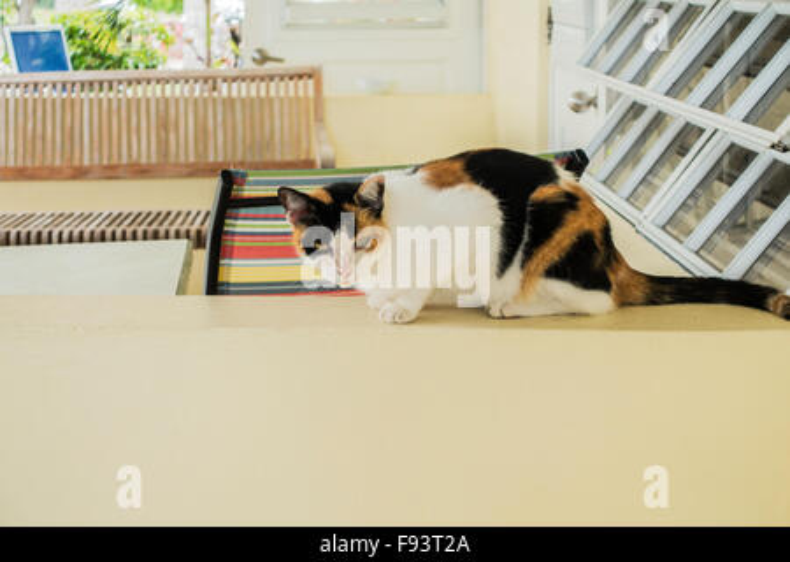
What's the length of the vector from the calico cat located at <520, 241> to pixel <754, 448> (feet)?
=> The estimated distance from pixel <754, 448> to the calico cat located at <520, 241> is 1.2 feet.
From the camera, how far is the calico cat (feet)?
=> Along the camera's viewing axis, the calico cat is 5.6 feet out.
What margin of depth does pixel <316, 241> have over pixel <28, 403> (feet)?
=> Relative to the camera, pixel <316, 241> is deeper than pixel <28, 403> by 0.8 feet.
